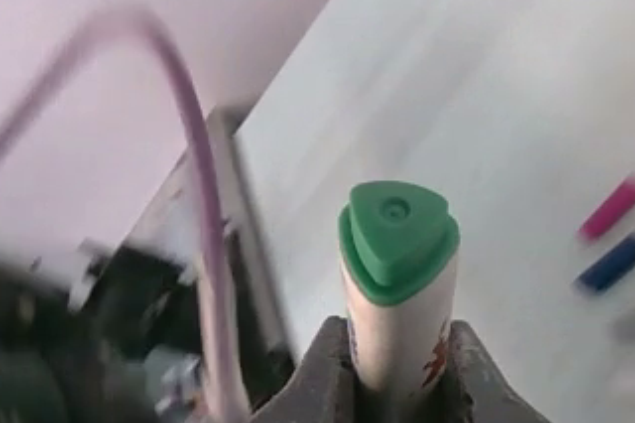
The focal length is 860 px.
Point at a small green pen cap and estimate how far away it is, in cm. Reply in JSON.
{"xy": [401, 233], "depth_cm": 10.3}
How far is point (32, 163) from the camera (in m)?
0.930
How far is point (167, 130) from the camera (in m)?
0.951
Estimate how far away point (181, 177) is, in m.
0.956
